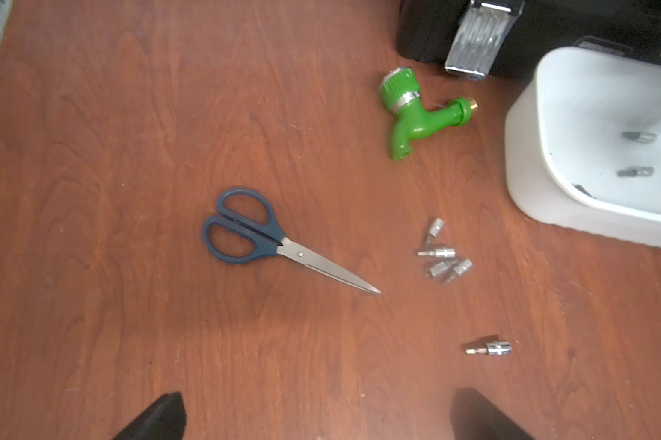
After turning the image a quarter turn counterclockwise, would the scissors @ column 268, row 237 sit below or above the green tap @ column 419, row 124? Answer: below
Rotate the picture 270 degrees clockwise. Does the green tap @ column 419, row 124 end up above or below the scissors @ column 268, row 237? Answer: above
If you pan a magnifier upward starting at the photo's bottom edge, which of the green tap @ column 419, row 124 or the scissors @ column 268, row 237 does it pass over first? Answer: the scissors
